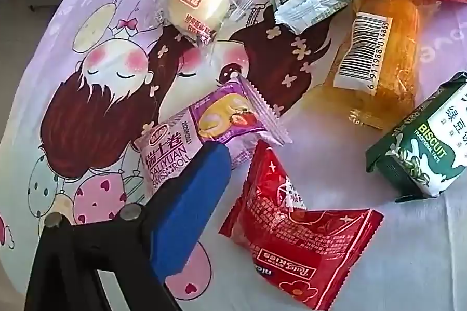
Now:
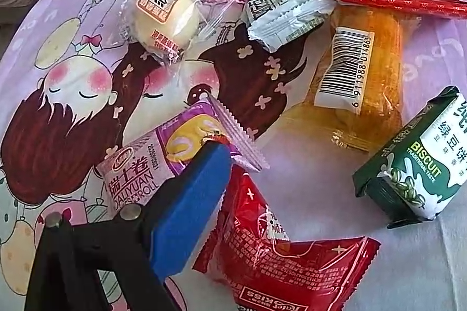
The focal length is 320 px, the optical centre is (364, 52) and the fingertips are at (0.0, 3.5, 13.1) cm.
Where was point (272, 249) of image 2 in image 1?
[288, 216]
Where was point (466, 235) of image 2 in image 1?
out of view
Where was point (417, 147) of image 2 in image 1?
[424, 129]
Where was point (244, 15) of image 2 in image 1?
out of view
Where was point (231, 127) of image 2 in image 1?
[258, 105]
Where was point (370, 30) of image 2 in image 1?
[388, 16]
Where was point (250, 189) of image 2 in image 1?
[272, 162]
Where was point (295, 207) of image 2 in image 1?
[314, 177]
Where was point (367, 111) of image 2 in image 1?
[381, 93]
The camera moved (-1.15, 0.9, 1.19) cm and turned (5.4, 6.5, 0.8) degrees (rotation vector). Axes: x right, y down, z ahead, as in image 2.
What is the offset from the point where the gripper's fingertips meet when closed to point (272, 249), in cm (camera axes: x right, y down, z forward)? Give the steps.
Same point in image 1: (288, 216)
Lens distortion: too large to triangulate
Estimated depth ≈ 10.9 cm
Right of the camera ≈ -3.8 cm
Down from the camera ≈ 8.1 cm
Offset = (right, down, depth) − fingertips = (-3.8, 8.1, 10.9) − (0.0, 3.5, 13.1) = (-3.8, 4.6, -2.2) cm
If I closed now, would that point be between the fingertips? no
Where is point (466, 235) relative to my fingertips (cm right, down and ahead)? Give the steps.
Same point in image 1: out of view, so can't triangulate
Estimated depth ≈ 14.8 cm
Right of the camera ≈ 5.5 cm
Down from the camera ≈ 10.0 cm
Offset = (right, down, depth) − fingertips = (5.5, 10.0, 14.8) − (0.0, 3.5, 13.1) = (5.5, 6.5, 1.7) cm
If I closed now, would that point be between the fingertips? no
